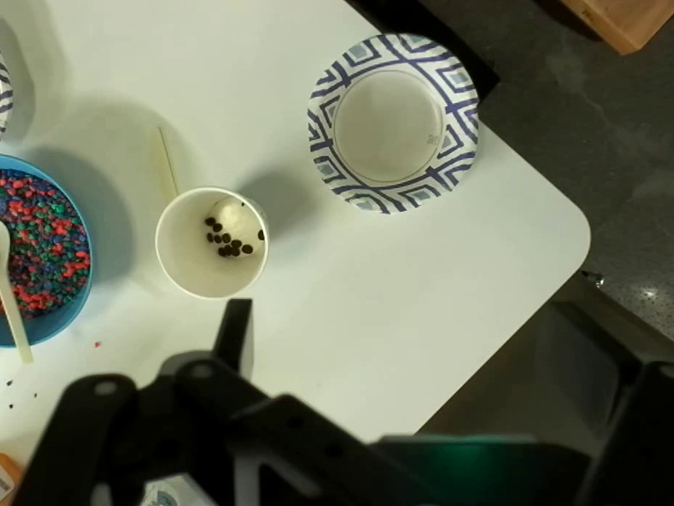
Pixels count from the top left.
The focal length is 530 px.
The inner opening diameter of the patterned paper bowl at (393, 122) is 5.3 inches.
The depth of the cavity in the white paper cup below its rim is 4.0 inches.
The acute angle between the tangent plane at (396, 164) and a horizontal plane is 5 degrees.
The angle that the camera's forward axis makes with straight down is 11 degrees.
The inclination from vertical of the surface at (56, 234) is 81 degrees.
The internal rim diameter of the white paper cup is 3.1 inches.
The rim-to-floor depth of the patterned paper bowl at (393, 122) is 1.4 inches.
